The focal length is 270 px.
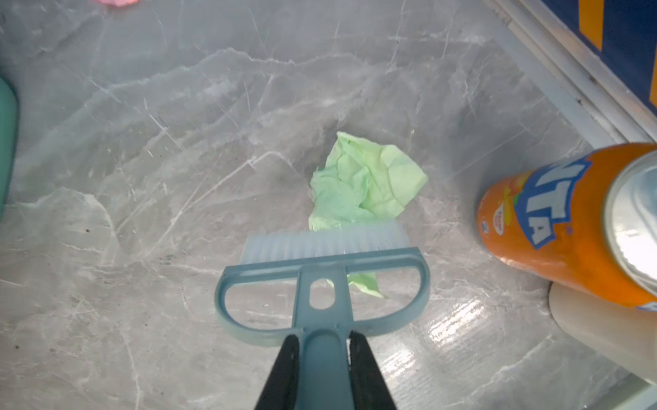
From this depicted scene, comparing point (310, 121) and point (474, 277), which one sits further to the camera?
point (310, 121)

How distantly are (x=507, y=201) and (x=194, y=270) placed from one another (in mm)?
251

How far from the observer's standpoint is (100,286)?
0.869 feet

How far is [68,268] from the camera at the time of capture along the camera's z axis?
0.888 feet

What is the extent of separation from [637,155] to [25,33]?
520 mm

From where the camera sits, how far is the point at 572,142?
21.2 centimetres

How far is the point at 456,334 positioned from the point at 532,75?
0.658ft

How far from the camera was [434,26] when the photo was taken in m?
0.23

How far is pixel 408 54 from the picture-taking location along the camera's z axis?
23.1cm

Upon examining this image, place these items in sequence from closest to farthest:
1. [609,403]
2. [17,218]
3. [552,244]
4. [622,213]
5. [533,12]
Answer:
[622,213] → [552,244] → [609,403] → [533,12] → [17,218]

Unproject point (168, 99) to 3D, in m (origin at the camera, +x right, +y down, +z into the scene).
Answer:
(-0.157, -0.098, 0.262)

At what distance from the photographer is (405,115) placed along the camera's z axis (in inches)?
9.03

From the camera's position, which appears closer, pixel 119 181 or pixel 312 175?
pixel 312 175

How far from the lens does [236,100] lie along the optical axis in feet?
0.83

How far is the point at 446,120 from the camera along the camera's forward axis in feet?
0.74

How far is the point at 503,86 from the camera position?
21.9 cm

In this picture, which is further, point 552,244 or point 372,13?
point 372,13

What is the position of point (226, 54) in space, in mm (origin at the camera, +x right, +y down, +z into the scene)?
(-97, -135, 255)

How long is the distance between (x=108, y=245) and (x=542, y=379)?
383mm

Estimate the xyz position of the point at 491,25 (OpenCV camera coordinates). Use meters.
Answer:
(0.136, -0.141, 0.225)

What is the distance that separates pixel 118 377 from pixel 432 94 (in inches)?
14.47

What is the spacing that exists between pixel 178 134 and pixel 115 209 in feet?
0.31

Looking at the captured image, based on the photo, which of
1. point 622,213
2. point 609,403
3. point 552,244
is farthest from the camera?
point 609,403
